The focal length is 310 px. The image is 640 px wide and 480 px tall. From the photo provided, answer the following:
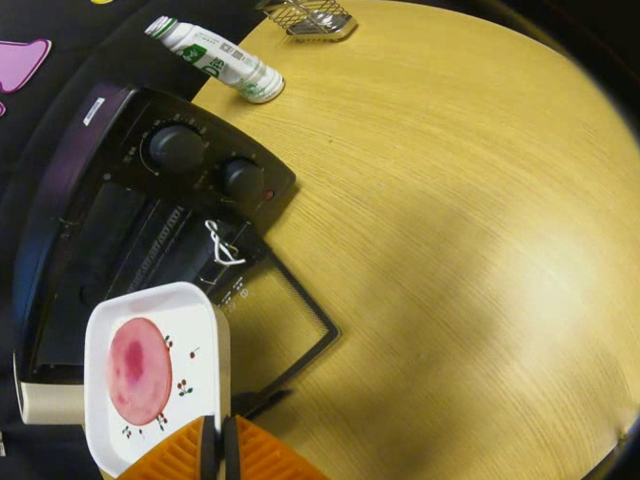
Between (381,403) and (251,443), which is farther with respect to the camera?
(381,403)

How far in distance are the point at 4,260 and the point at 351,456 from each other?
77.7 cm

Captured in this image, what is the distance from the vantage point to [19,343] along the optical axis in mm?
173

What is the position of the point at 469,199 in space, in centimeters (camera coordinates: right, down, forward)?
(12.7, -4.2, 23.7)

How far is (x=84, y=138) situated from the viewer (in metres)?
0.17

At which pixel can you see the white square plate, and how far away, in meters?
[197, 320], 0.160 meters

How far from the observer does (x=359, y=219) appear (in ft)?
0.93

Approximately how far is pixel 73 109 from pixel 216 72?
38.1 cm

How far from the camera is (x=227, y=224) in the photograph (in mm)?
273

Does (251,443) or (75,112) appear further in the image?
(75,112)

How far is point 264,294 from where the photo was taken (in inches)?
11.94

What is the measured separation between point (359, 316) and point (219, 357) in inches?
5.79

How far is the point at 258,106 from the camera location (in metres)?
0.40

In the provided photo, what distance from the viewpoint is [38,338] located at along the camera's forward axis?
0.18 metres

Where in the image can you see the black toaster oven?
(140, 224)

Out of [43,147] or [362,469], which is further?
[43,147]

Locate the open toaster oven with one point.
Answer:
(102, 253)

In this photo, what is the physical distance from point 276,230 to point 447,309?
0.622ft

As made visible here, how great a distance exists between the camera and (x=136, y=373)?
0.511ft

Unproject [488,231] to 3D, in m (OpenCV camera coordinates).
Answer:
(0.137, -0.015, 0.224)
